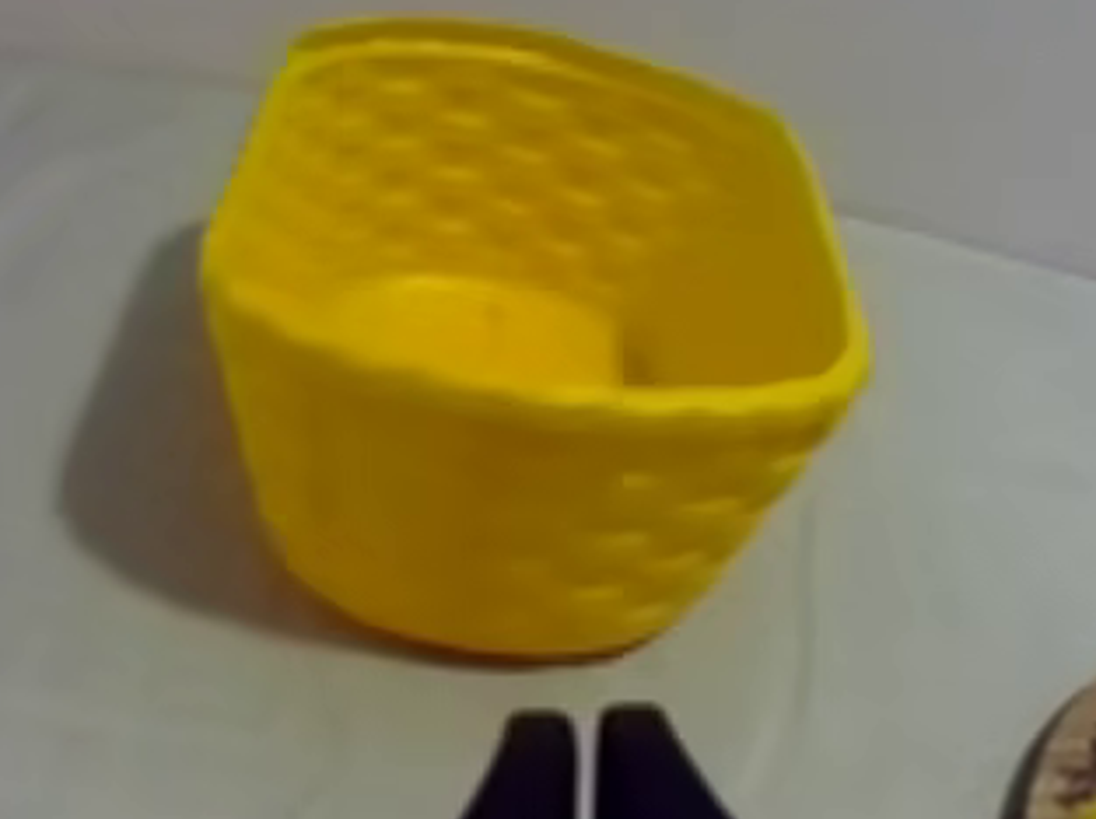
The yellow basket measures 175 mm across.
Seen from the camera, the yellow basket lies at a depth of 549 mm.
